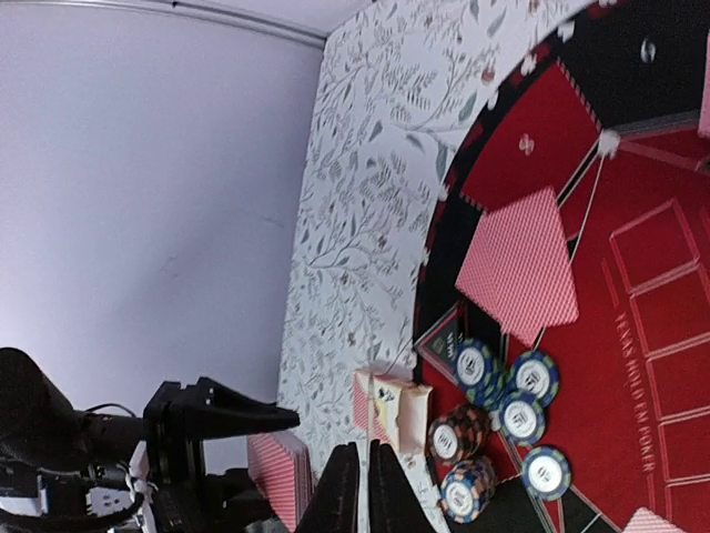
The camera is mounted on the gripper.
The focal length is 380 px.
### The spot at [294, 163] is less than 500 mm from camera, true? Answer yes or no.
no

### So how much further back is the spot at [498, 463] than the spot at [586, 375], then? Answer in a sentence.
It's 48 mm deeper.

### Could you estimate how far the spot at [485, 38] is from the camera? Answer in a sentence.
Its depth is about 269 mm.

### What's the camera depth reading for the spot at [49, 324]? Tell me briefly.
Close to 498 mm.

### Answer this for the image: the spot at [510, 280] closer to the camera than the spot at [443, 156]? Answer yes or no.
yes

